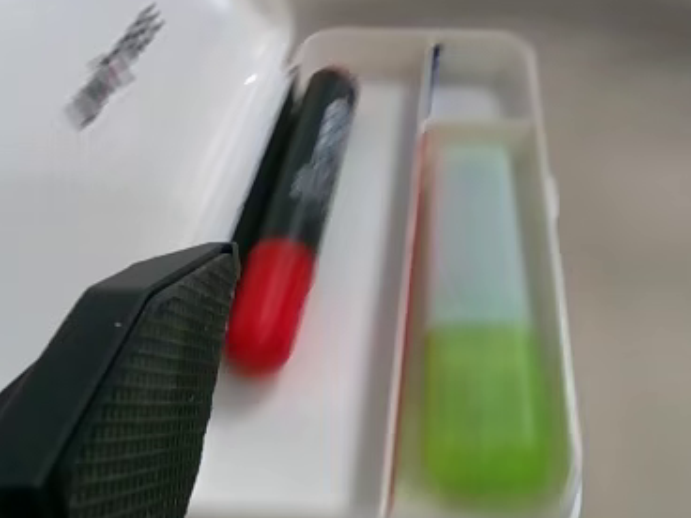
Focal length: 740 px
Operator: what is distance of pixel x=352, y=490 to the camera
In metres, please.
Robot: 0.166 metres
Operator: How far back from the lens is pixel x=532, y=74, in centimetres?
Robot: 26.1 centimetres
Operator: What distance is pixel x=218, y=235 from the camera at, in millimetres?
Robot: 203 millimetres
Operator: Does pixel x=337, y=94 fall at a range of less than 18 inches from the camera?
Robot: yep
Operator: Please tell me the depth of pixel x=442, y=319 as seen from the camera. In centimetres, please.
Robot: 17.8 centimetres
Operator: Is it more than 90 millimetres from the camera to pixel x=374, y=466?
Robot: yep
